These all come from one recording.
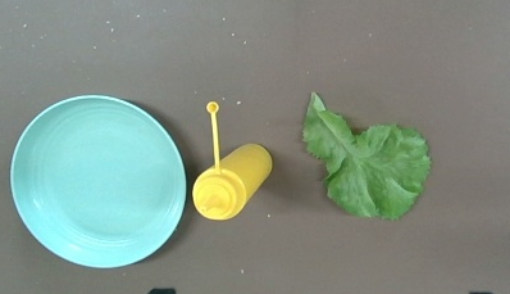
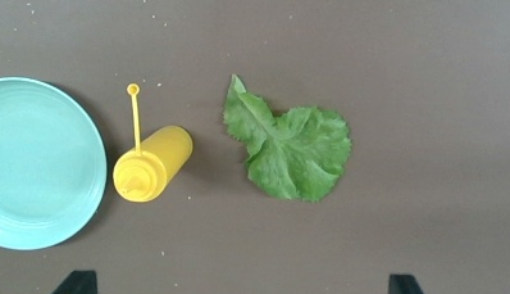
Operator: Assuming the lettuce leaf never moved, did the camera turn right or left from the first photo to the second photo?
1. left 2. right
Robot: 2.
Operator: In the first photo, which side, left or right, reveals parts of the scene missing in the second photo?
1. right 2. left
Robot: 2.
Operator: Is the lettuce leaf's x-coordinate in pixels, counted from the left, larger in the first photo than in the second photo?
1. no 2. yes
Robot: 2.
